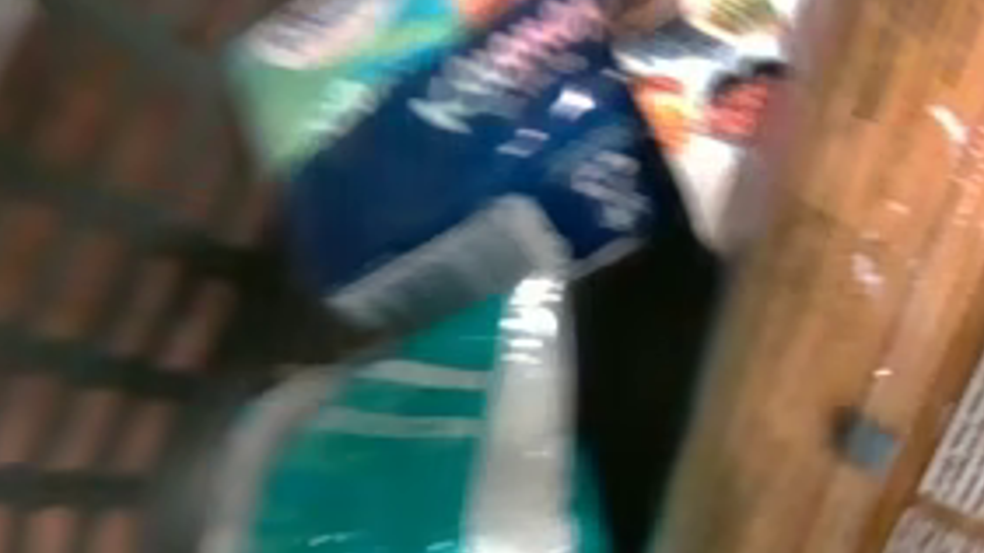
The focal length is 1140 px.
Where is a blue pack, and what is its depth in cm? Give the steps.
Pixel: (488, 183)
Endpoints: (437, 63), (566, 267)
Apparent size = √((566 − 437)² + (267 − 63)²) = 241 px
Actual size ≈ 4.9 cm
Depth = focal length × actual size / apparent size = 1140 × 4.9 / 241 = 23.2 cm
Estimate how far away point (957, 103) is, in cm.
14.2
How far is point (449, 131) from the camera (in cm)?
22.9
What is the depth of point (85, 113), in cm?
23.9
